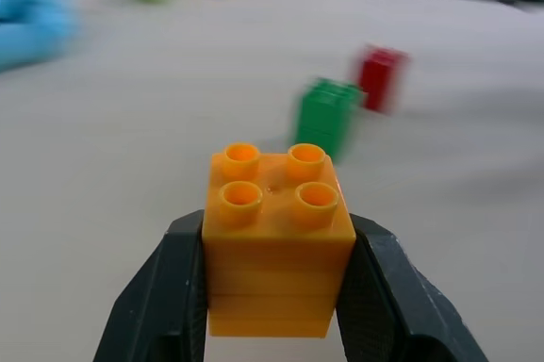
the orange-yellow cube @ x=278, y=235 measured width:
3.1 centimeters
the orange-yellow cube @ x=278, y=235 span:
4.6 centimeters
